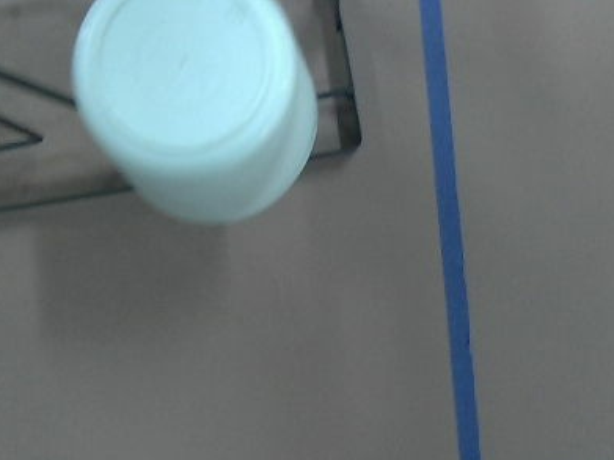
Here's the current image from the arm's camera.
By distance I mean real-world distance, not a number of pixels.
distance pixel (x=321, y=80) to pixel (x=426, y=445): 18 centimetres
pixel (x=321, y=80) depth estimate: 34 centimetres
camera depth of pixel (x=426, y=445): 34 centimetres
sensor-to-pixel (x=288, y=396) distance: 34 centimetres
